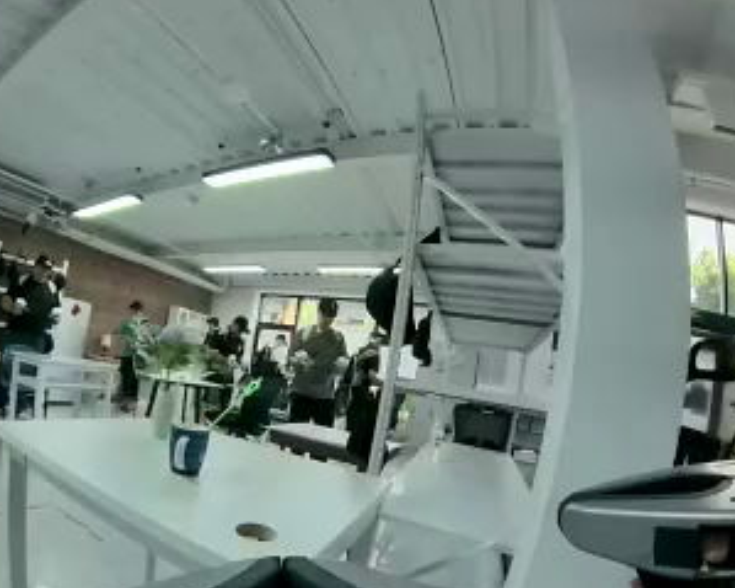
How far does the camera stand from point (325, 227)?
5560 millimetres

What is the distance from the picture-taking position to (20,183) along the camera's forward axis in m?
3.652

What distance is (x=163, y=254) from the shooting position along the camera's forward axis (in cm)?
566.2

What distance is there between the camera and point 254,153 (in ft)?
12.368

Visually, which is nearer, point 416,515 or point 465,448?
point 416,515

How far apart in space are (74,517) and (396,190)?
425.1 centimetres

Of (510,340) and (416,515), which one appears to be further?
(510,340)

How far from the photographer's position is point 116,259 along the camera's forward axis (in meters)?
5.115

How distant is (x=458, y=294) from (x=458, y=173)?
560mm

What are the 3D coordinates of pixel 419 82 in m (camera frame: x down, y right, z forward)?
(-1.564, 0.420, 2.746)

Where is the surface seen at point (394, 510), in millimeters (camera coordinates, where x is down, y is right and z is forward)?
(732, 121, 1152)

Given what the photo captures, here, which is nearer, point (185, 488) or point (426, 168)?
point (185, 488)

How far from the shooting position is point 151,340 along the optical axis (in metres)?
0.911

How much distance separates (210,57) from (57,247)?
3.946m

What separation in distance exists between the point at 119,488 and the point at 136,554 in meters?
1.489

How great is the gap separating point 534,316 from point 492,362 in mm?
4506

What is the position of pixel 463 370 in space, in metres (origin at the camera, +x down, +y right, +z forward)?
(1.208, 1.602, 6.126)

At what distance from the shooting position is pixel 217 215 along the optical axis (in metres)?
5.306

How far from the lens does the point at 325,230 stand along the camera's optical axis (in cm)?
566.1

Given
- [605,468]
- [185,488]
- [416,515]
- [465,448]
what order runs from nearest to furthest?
[185,488], [605,468], [416,515], [465,448]

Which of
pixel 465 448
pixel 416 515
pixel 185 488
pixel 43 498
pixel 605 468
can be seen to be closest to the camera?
pixel 185 488

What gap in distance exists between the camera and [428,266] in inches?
61.97

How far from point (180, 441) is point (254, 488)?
17.8cm
